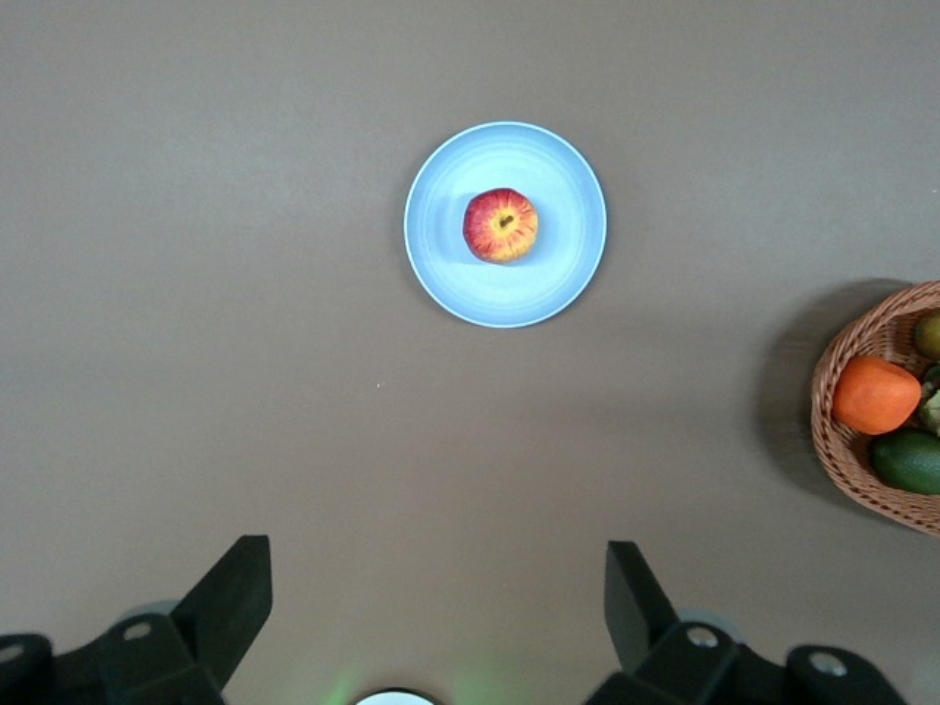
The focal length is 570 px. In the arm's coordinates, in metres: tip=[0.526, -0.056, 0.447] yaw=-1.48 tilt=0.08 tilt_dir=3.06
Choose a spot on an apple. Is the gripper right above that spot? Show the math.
Apple: at (501, 219)
Spot straight below the gripper: (471, 347)
Offset right in the picture ≈ 0.032 m
Offset up in the picture ≈ 0.128 m
Picture right, in the arm's axes = (cos(yaw), sin(yaw)) = (cos(-1.48), sin(-1.48)) = (0.091, -0.996)
Picture up, in the arm's axes = (-sin(yaw), cos(yaw)) = (0.996, 0.091)
Move = offset right × picture right + offset up × picture up = 0.032 × (0.091, -0.996) + 0.128 × (0.996, 0.091) = (0.130, -0.020) m
Target = tip + move = (0.526, -0.056) + (0.130, -0.020) = (0.656, -0.076) m
Distance to move = √(0.130² + (-0.020)²) = 0.132 m
Lined up (within 0.02 m)? 0.132 ≥ 0.02, so no
